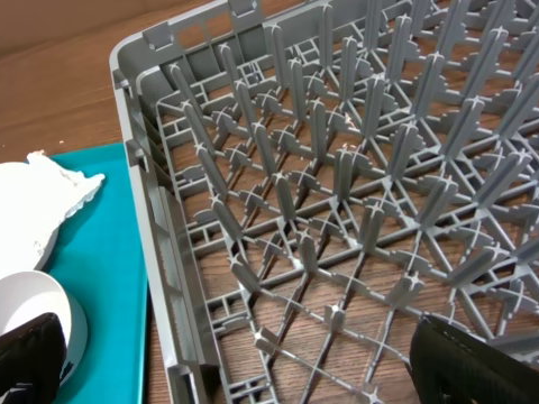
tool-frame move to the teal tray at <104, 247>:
142 mm left; 137 mm down; 261 mm forward
